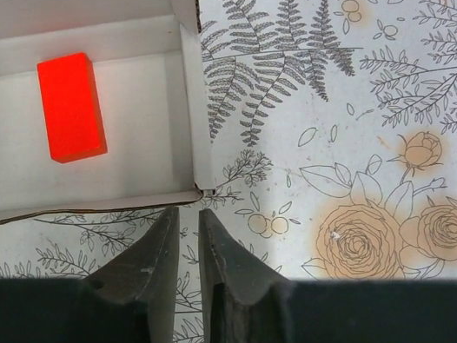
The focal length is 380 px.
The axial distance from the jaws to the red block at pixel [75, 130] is 48 mm.
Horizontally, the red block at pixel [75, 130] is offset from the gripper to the left.
